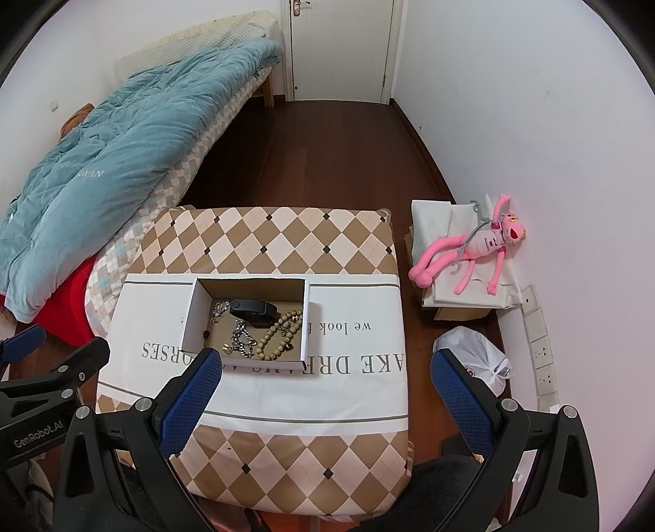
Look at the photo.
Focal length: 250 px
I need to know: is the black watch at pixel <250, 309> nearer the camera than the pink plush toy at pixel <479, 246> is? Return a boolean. True
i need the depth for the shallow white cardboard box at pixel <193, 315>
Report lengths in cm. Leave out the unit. 34.1
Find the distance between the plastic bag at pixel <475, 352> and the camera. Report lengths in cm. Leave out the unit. 66.2
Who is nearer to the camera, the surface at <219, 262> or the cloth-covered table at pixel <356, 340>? cloth-covered table at pixel <356, 340>
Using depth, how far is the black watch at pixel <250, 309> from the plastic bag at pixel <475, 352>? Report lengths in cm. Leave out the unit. 67.9
